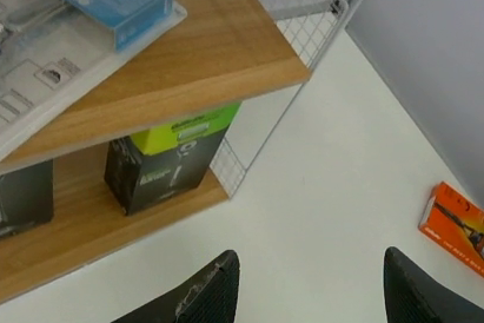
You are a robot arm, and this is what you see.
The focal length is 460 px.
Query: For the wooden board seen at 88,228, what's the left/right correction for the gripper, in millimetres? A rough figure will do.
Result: 238 to the left
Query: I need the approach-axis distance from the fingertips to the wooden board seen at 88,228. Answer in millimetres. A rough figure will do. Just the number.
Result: 213
